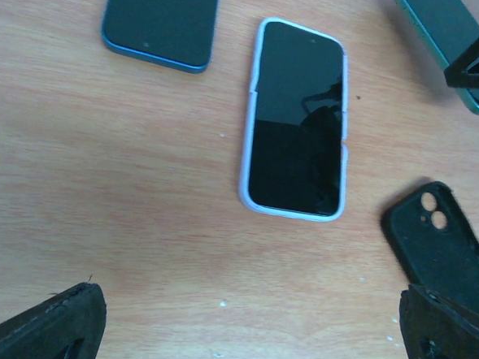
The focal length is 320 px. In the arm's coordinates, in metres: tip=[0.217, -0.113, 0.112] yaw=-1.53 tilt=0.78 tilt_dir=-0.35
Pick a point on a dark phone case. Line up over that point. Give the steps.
Dark phone case: pixel (445, 259)
Spot straight below the gripper: (191, 286)
Offset right in the image ≈ 0.203 m
Offset up in the image ≈ 0.020 m
Image right, in the arm's axes = (cos(yaw), sin(yaw)) = (cos(-1.53), sin(-1.53)) = (0.041, -0.999)
Image up, in the arm's axes = (-sin(yaw), cos(yaw)) = (0.999, 0.041)
Move = offset right × image right + offset up × image up = 0.203 × (0.041, -0.999) + 0.020 × (0.999, 0.041) = (0.028, -0.202) m
Goal = tip + move = (0.217, -0.113) + (0.028, -0.202) = (0.245, -0.315) m
Length of the move = √(0.028² + (-0.202)²) = 0.204 m
Lined up before moving (within 0.02 m)? 0.204 ≥ 0.02, so no
